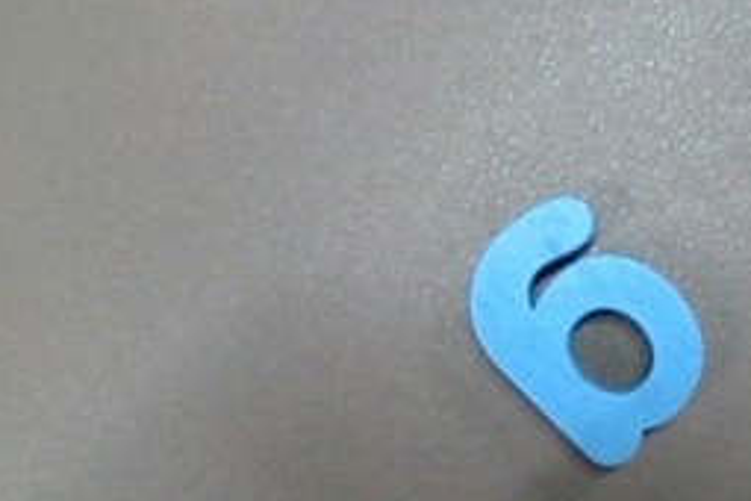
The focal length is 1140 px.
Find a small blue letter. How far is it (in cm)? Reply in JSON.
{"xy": [525, 331], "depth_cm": 14.8}
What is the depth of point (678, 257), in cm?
15.4
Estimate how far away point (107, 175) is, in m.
0.157
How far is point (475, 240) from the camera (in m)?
0.155
